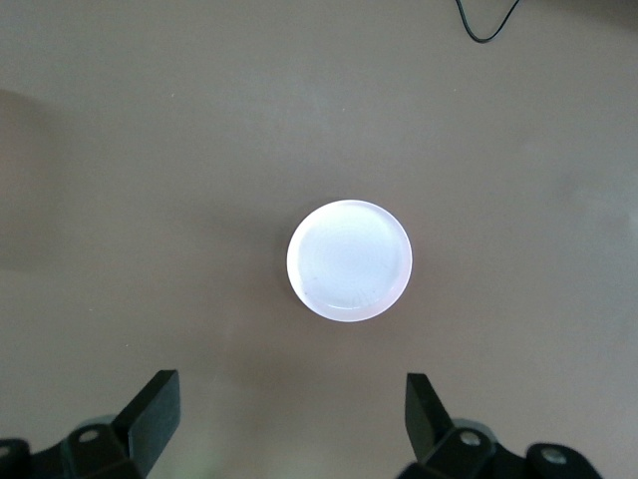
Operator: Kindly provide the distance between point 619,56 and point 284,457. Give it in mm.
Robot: ~802 mm
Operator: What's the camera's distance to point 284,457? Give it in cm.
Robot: ~65.4 cm
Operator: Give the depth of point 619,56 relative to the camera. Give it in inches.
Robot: ~21.2 in
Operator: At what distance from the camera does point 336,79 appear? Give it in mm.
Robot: ~540 mm
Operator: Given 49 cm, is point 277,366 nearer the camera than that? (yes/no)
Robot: No
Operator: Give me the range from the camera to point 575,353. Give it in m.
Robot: ~0.626 m
